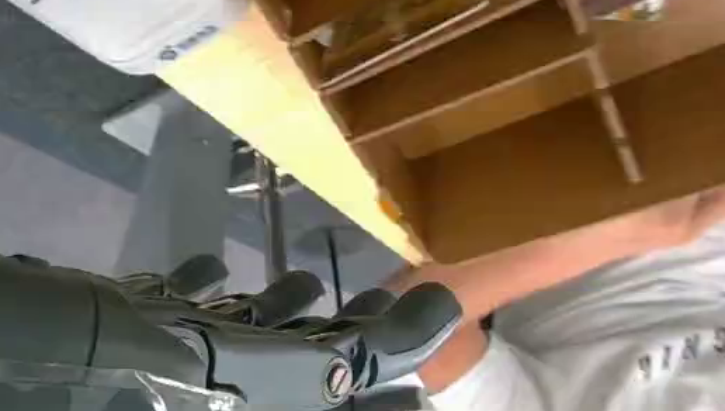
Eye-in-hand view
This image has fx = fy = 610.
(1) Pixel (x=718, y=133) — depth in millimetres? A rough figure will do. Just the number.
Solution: 275
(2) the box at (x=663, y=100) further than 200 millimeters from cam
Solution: yes
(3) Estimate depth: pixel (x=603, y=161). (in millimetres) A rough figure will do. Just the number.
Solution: 289
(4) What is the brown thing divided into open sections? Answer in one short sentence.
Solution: It is a box-like organizer with several compartments.
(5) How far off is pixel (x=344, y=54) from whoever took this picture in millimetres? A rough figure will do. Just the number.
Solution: 231
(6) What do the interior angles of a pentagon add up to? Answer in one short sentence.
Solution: The interior angles of a pentagon add up to 540 degrees.
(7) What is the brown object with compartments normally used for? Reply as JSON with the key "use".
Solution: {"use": "storing and sorting small items"}
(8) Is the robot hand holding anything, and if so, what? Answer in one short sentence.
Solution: No, the robot hand doesn't appear to be holding anything.
